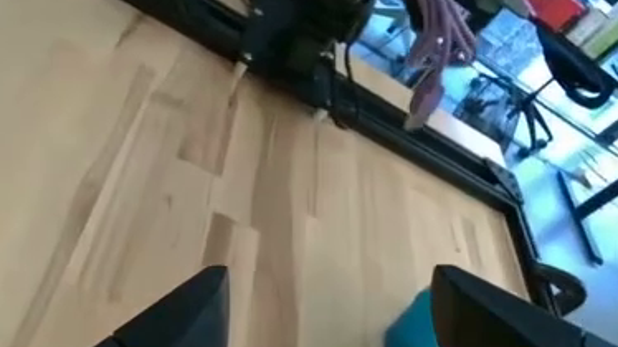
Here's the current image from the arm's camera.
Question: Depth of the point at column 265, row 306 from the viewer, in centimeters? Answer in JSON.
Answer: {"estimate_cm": 40.2}

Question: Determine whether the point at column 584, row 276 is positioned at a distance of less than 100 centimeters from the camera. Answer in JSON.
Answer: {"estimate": false}

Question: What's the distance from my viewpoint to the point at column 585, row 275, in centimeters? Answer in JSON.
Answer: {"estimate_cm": 277.4}

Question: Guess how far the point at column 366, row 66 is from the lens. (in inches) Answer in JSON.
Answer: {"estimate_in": 29.9}

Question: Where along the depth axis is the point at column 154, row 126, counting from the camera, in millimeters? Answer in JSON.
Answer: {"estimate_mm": 456}

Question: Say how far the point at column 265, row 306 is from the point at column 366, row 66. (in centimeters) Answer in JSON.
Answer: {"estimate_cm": 45.1}

